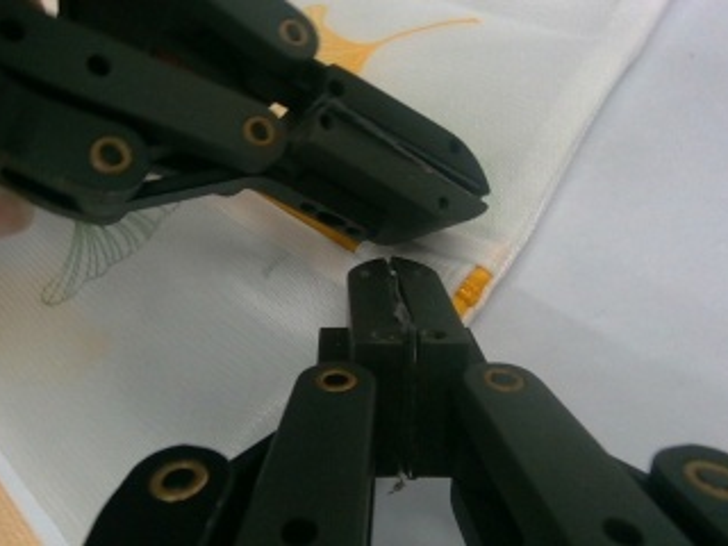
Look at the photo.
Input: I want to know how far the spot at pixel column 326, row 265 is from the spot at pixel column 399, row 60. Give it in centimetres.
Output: They're about 6.1 cm apart.
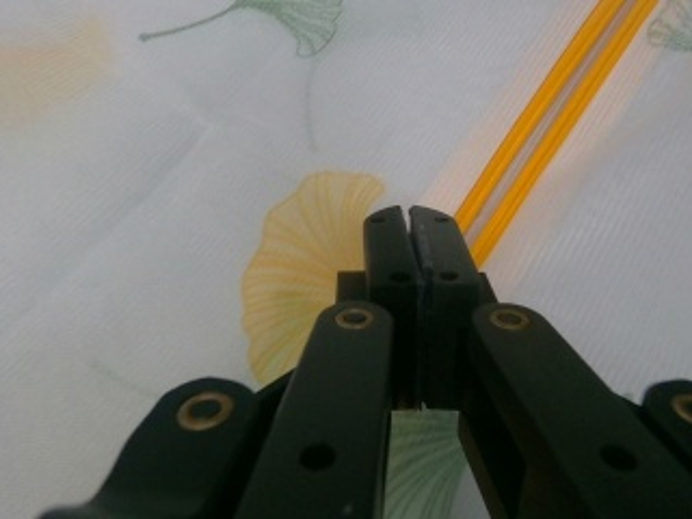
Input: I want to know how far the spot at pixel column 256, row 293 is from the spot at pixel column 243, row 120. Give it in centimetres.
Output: They're about 4.7 cm apart.
